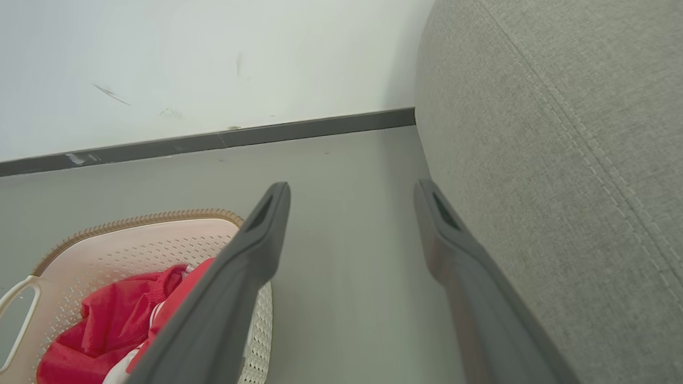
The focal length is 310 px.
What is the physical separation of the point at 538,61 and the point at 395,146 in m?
0.42

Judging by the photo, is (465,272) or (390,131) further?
(390,131)

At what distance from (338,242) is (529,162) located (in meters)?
0.36

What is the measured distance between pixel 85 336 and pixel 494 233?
0.46 metres

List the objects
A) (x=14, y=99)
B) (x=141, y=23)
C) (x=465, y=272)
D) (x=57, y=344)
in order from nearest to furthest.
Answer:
(x=465, y=272), (x=57, y=344), (x=141, y=23), (x=14, y=99)

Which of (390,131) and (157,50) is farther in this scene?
(390,131)

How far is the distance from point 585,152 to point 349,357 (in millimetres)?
371

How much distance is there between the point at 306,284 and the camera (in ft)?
1.59

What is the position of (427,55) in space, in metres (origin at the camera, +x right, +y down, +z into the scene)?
(0.101, -0.159, 0.359)

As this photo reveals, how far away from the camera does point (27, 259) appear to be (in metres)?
0.57

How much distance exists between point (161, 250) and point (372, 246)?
12.32 inches

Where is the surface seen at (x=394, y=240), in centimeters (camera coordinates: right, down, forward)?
(8.6, 7.7, 51.0)

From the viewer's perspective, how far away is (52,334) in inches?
14.59

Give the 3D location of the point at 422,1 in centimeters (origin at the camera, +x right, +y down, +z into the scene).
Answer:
(11.6, -27.2, 43.3)

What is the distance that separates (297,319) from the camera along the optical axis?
1.499 ft

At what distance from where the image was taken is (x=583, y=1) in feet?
0.65

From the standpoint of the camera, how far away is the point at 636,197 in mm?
141

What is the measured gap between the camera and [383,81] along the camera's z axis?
1.798 ft

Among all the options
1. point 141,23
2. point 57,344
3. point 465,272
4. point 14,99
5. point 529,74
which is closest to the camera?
point 465,272

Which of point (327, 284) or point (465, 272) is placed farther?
point (327, 284)

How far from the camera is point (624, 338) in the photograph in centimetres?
13.8

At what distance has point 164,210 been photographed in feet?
1.96

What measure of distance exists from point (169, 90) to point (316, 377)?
0.52 m
